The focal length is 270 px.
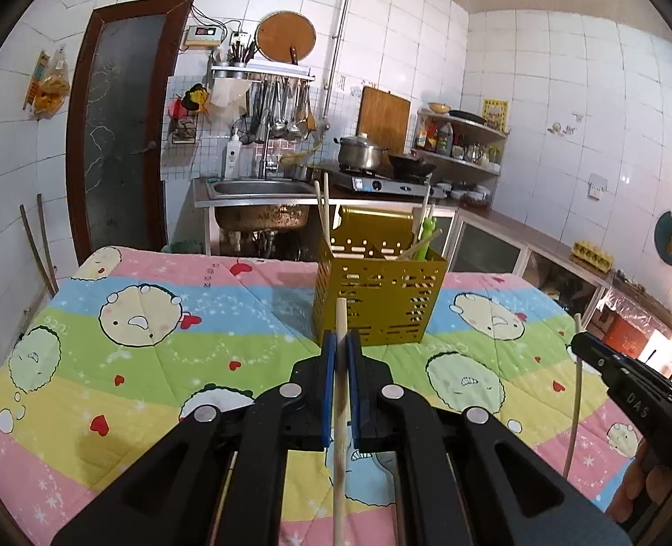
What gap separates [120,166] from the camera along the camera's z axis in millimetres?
1071

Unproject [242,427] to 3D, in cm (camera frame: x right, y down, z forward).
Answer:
(-2.5, 4.1, 6.1)

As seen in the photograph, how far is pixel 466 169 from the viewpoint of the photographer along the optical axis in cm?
202.3

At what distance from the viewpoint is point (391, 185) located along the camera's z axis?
138.7 centimetres

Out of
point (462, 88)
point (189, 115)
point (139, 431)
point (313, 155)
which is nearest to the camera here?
point (139, 431)

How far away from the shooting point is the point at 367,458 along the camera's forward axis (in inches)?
8.26

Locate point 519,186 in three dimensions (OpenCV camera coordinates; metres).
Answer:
(1.413, -0.666, 1.690)

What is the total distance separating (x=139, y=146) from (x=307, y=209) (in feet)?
3.374

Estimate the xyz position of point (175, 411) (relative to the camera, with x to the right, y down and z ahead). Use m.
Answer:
(-0.160, 0.138, 0.212)

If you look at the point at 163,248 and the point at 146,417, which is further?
the point at 163,248

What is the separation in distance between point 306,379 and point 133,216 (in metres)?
1.672

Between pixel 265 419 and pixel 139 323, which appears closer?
pixel 265 419

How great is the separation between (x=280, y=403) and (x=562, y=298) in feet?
5.837

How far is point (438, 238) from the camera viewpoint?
168.5 cm

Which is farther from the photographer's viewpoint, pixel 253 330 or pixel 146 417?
pixel 253 330

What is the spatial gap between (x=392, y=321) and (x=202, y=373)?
0.243m

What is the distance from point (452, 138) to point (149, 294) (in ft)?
7.098

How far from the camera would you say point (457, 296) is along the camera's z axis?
19.45 inches

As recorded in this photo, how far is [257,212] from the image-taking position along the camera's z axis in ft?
3.615

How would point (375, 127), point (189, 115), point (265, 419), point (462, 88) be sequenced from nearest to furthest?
1. point (265, 419)
2. point (189, 115)
3. point (375, 127)
4. point (462, 88)

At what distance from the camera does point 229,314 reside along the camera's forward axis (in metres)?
0.362

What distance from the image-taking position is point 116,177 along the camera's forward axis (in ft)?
3.564

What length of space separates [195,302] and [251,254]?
1.191m
